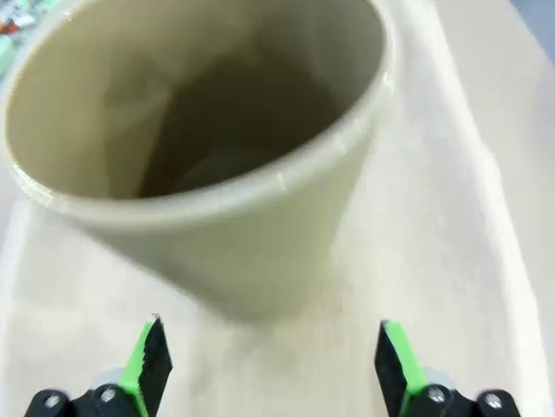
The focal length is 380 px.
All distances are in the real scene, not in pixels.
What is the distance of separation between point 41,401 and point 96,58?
97 millimetres

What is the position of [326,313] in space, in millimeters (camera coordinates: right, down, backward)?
(26, 55, -197)

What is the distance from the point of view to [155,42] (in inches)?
4.26

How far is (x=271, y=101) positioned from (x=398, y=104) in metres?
0.150

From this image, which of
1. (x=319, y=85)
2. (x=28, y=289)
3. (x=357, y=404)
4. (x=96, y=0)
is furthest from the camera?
(x=28, y=289)

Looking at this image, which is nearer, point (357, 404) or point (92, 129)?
point (92, 129)

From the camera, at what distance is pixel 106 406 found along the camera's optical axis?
0.082 metres

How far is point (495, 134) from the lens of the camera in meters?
0.246

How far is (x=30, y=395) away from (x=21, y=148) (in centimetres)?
20.7

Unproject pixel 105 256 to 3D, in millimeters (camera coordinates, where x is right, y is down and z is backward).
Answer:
(-108, 30, -223)

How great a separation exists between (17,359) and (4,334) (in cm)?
2.3

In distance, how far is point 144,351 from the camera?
10.9 cm

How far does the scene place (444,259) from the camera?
0.661 ft

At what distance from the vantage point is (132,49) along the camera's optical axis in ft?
0.344

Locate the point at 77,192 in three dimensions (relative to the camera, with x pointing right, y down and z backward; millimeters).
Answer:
(-55, -5, -96)

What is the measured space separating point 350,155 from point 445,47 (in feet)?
0.985

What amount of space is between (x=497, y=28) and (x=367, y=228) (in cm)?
26.9

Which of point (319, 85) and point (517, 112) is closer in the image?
point (319, 85)

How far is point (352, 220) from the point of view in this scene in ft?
0.719

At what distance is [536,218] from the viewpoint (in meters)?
0.213

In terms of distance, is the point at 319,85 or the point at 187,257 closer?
the point at 187,257

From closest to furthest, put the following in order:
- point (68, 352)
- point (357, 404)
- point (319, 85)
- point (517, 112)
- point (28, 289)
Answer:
point (319, 85) < point (357, 404) < point (68, 352) < point (28, 289) < point (517, 112)

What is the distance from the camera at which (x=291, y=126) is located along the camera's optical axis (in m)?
0.144
